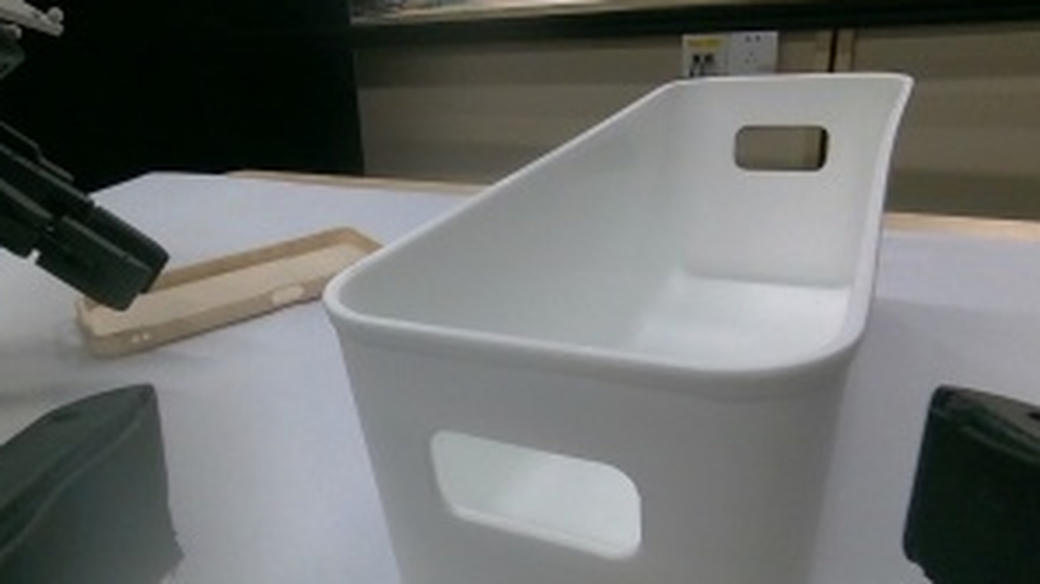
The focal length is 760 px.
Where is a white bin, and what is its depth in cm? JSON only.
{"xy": [635, 375], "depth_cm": 11.5}
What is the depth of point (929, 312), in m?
0.33
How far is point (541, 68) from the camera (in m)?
1.59
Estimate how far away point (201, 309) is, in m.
0.39
